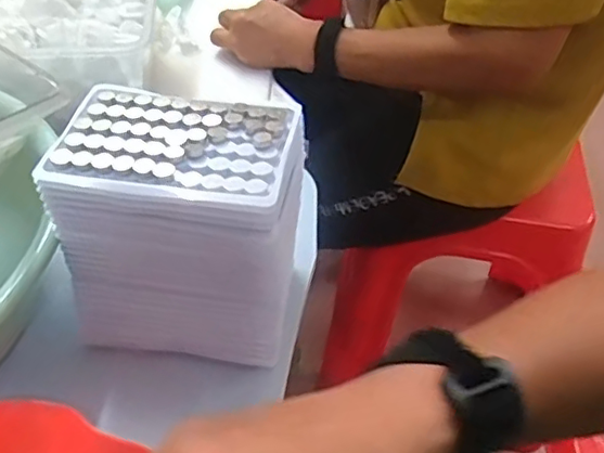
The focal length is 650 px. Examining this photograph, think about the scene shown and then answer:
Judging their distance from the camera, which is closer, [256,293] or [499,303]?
[256,293]

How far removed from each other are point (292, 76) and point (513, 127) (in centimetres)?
26.3

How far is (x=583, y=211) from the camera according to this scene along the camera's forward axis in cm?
91.5

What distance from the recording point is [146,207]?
1.110ft

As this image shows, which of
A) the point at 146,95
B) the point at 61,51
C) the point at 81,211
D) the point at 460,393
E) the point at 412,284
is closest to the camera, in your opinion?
the point at 460,393

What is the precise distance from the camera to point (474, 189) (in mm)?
805

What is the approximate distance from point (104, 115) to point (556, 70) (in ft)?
1.720

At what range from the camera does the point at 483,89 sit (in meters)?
0.693

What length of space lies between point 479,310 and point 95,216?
1.249m

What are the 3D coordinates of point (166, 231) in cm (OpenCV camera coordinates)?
(-7.3, 0.3, 34.9)

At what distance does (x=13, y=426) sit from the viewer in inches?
12.87

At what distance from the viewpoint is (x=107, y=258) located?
372 mm

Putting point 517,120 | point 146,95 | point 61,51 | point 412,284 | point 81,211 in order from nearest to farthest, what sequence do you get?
point 81,211 < point 146,95 < point 61,51 < point 517,120 < point 412,284

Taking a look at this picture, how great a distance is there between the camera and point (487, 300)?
1.470m

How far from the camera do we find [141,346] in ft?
1.360

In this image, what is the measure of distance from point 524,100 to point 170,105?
1.595 feet

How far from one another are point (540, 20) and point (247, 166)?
37.3 cm

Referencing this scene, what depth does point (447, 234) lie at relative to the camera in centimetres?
87.4

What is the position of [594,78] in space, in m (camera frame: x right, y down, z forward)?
(0.330, -0.167, 0.753)

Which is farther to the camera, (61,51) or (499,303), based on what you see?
(499,303)

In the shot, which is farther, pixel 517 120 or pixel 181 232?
pixel 517 120

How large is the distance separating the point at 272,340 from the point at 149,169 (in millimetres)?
133

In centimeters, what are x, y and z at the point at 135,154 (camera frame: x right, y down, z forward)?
(-9.0, -3.9, 34.7)
